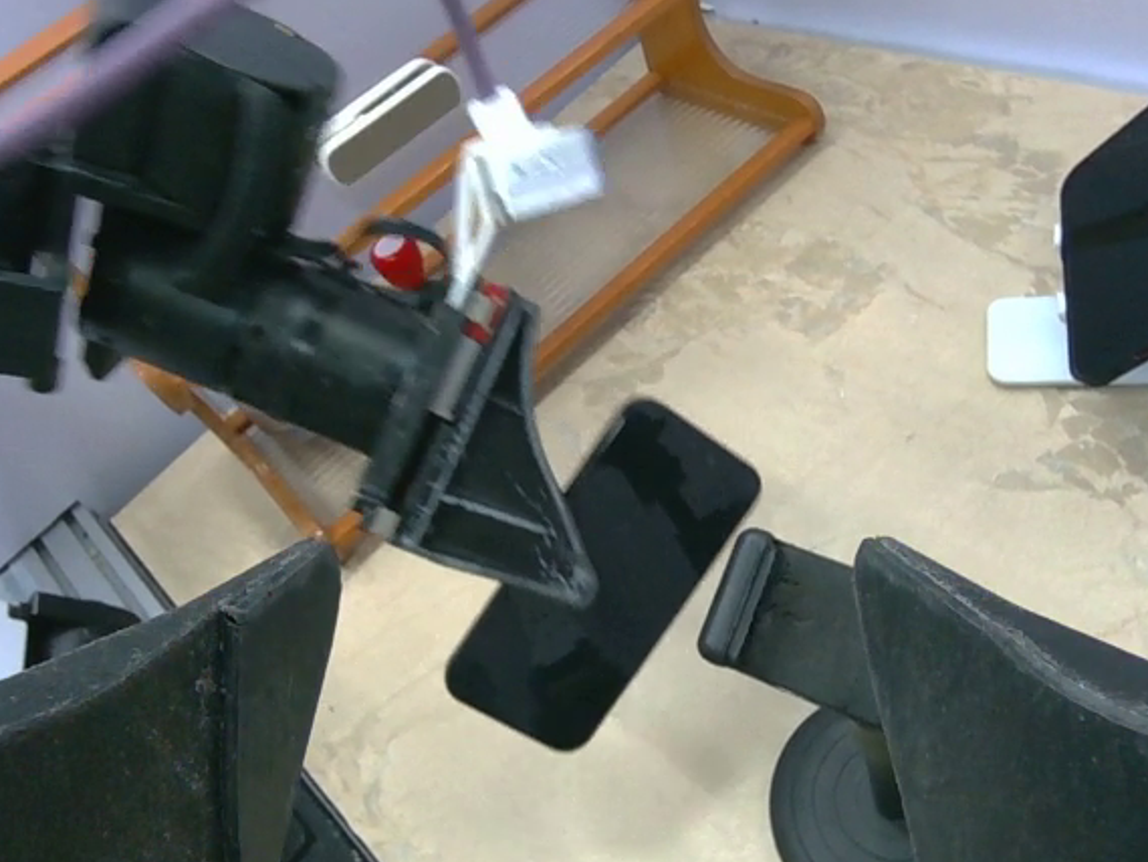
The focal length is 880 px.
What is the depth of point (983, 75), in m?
0.67
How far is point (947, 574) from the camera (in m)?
0.12
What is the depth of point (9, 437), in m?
0.64
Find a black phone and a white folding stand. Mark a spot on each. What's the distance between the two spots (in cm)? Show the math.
Black phone: at (549, 655), depth ≈ 35.5 cm
White folding stand: at (1025, 319), depth ≈ 52.2 cm
Gap in the image plane ≈ 31.9 cm
Depth gap = 52.2 − 35.5 = 16.7 cm
Total distance = √(gap in the image plane² + depth gap²) = √(31.9² + 16.7²) = 36.0 cm
